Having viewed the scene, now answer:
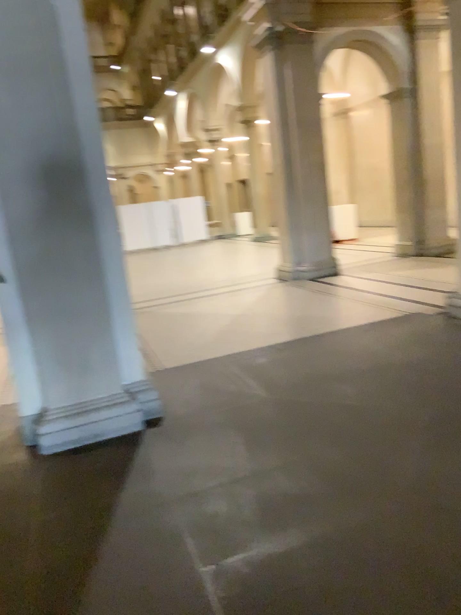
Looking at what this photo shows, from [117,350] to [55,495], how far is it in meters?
1.14

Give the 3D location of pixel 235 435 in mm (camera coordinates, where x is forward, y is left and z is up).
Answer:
(3459, -40, -907)

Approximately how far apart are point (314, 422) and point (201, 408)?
3.11ft

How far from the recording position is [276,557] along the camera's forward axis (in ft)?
7.32

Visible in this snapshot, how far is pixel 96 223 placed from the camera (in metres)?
3.55

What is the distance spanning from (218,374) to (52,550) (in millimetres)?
2395

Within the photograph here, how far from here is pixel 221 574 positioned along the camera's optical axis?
7.12 ft

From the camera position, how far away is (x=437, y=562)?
6.84ft

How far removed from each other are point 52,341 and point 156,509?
4.75 feet

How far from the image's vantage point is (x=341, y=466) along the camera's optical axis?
2.89m

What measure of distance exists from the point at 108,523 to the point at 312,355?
2710 millimetres

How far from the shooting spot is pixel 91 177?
3.58 meters

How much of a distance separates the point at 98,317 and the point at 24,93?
5.01 ft

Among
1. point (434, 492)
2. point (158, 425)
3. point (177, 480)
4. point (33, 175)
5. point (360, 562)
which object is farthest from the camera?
point (158, 425)

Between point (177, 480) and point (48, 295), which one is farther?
point (48, 295)

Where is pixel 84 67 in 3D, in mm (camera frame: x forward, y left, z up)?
(3477, 989, 1588)

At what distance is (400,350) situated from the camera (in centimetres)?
465

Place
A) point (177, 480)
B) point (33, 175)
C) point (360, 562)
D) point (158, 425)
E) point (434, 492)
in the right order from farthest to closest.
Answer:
point (158, 425) > point (33, 175) > point (177, 480) > point (434, 492) > point (360, 562)

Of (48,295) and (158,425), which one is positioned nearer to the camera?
(48,295)

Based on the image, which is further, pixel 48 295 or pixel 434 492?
pixel 48 295

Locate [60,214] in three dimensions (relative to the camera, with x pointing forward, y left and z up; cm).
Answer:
(344, 114, 59)

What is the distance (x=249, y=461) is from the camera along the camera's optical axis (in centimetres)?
308

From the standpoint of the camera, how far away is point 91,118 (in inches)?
140
